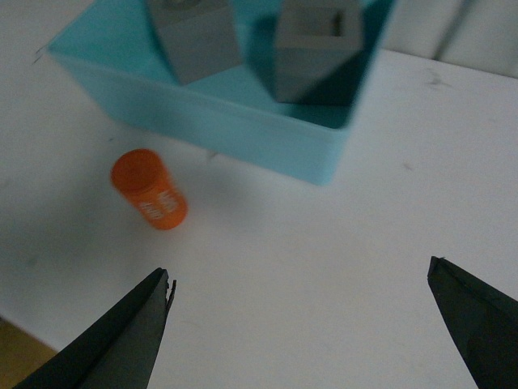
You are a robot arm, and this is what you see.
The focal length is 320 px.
[request] Can I get the width of the orange cylinder @ (141, 177)?
[A] 7.5 centimetres
[B] 4.2 centimetres
[reply] [B]
